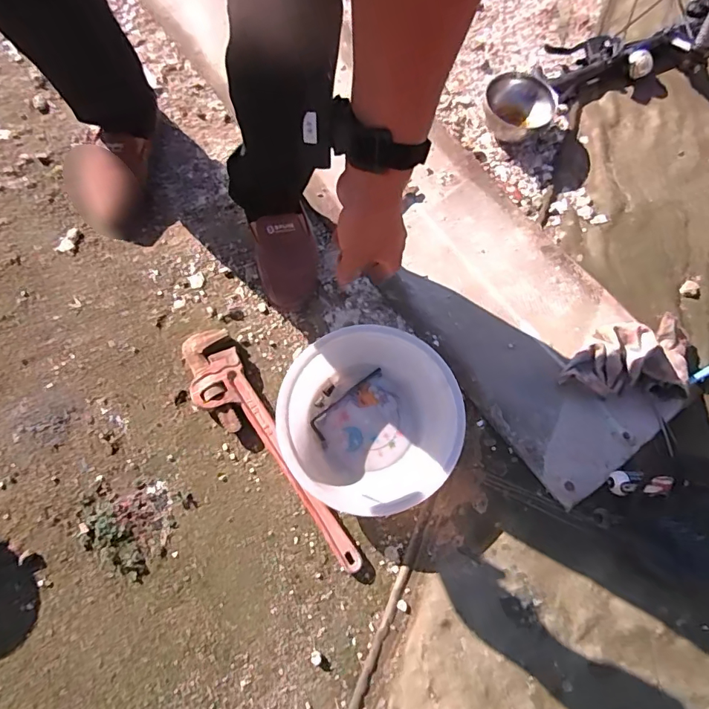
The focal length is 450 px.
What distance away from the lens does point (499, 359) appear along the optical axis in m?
0.706

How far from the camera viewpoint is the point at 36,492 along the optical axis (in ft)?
2.091

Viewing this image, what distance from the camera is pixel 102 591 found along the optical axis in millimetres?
596

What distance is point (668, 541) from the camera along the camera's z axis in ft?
2.006

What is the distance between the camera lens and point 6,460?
64.1 centimetres

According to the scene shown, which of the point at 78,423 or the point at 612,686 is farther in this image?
the point at 78,423

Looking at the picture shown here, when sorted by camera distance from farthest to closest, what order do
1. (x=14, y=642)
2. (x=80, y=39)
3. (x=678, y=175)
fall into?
(x=678, y=175) → (x=14, y=642) → (x=80, y=39)

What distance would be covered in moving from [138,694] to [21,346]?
0.507 metres

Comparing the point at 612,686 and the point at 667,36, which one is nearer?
the point at 612,686

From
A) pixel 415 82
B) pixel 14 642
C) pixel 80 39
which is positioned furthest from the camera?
pixel 14 642

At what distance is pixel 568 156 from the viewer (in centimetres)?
83.2

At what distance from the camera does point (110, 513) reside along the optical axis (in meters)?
0.614

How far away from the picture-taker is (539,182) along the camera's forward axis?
0.812 meters

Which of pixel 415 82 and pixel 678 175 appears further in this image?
pixel 678 175

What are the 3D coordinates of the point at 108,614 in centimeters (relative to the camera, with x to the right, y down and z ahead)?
(-32.1, 34.0, 59.2)

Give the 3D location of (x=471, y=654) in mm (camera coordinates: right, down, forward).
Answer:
(151, 386, 584)

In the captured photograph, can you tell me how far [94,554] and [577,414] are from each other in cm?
69.8

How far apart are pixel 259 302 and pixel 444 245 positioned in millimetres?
324

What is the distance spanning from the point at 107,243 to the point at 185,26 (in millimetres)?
460

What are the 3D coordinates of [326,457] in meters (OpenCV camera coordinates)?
(-0.040, 0.148, 0.653)

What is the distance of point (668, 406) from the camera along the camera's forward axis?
66.8cm

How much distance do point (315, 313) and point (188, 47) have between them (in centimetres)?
58.5

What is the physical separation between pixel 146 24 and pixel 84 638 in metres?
1.052
